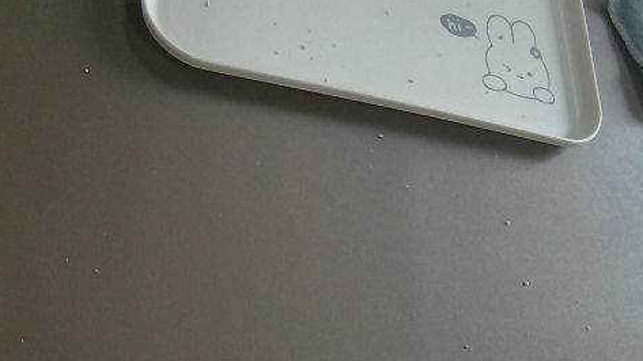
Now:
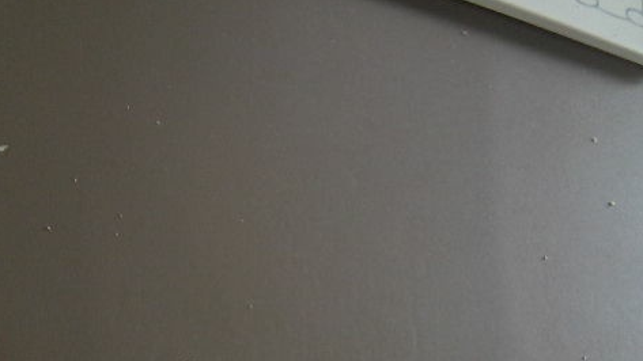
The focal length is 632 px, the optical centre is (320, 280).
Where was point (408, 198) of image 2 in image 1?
[335, 309]
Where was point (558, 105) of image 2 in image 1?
[472, 194]
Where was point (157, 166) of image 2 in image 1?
[93, 315]
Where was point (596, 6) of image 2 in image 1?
[504, 89]
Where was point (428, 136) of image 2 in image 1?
[351, 244]
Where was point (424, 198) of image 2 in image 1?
[350, 307]
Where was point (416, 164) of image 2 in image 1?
[341, 274]
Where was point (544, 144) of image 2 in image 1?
[460, 235]
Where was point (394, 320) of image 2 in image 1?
out of view
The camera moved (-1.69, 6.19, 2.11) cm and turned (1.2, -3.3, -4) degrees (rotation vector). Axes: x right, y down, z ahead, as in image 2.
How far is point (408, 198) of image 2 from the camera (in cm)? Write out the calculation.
In image 1: (335, 309)
Lens distortion: small
Without the rotation = (335, 309) rotated by (-1.2, 3.3, 4) degrees = (369, 325)
Parallax in y = 325 − 198 = 127 px
Pixels from centre = 325 − 280 = 45 px
Depth = (focal length × move down − pixels from centre × move ahead) ÷ parallax = (632 × 6.19 − 45 × 2.11) ÷ 127 = (3912.08 − 94.95) ÷ 127 = 3817.13 ÷ 127 = 30.1 cm
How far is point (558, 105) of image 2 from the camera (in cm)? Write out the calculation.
In image 1: (472, 194)
Lens distortion: small
Without the rotation = (472, 194) rotated by (-1.2, 3.3, 4) degrees = (516, 218)
Parallax in y = 218 − 105 = 113 px
Pixels from centre = 218 − 280 = -62 px
Depth = (focal length × move down − pixels from centre × move ahead) ÷ parallax = (632 × 6.19 − (-62) × 2.11) ÷ 113 = (3912.08 − (-130.82)) ÷ 113 = 4042.9 ÷ 113 = 35.8 cm
